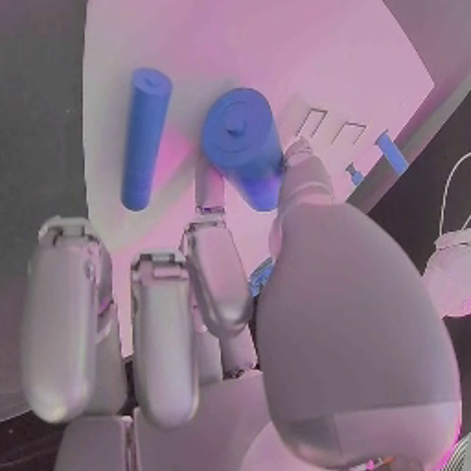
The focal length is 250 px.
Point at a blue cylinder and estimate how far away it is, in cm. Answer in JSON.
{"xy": [144, 137], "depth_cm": 7.9}
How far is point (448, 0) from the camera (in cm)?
14.9
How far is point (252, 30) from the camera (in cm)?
8.9
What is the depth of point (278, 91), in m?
0.124
